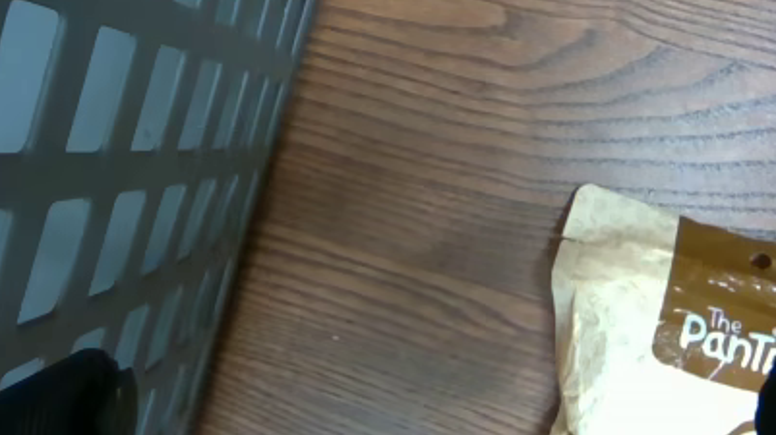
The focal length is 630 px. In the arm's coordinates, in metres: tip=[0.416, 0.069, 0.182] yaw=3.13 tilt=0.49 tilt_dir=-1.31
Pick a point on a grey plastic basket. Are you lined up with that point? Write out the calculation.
Grey plastic basket: pixel (18, 107)
Going straight down, the gripper lands at: (483, 249)
Gap right in the picture ≈ -0.080 m
Gap up in the picture ≈ 0.045 m
Picture right, in the arm's axes = (cos(yaw), sin(yaw)) = (cos(3.13), sin(3.13)) = (-1.000, 0.012)
Picture up, in the arm's axes = (-sin(yaw), cos(yaw)) = (-0.012, -1.000)
Move = gap right × picture right + gap up × picture up = -0.080 × (-1.000, 0.012) + 0.045 × (-0.012, -1.000) = (0.079, -0.046) m
New position = tip + move = (0.416, 0.069) + (0.079, -0.046) = (0.495, 0.023) m
Length of the move = √(0.079² + (-0.046)²) = 0.091 m
Lined up (within 0.02 m)? 0.091 ≥ 0.02, so no
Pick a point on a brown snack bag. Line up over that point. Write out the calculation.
Brown snack bag: pixel (734, 358)
Going straight down, the gripper lands at: (483, 249)
Gap right in the picture ≈ 0.095 m
Gap up in the picture ≈ -0.033 m
Picture right, in the arm's axes = (cos(yaw), sin(yaw)) = (cos(3.13), sin(3.13)) = (-1.000, 0.012)
Picture up, in the arm's axes = (-sin(yaw), cos(yaw)) = (-0.012, -1.000)
Move = gap right × picture right + gap up × picture up = 0.095 × (-1.000, 0.012) + (-0.033) × (-0.012, -1.000) = (-0.095, 0.034) m
New position = tip + move = (0.416, 0.069) + (-0.095, 0.034) = (0.321, 0.103) m
Length of the move = √((-0.095)² + 0.034²) = 0.101 m
Lined up before the move (within 0.02 m)? 0.101 ≥ 0.02, so no
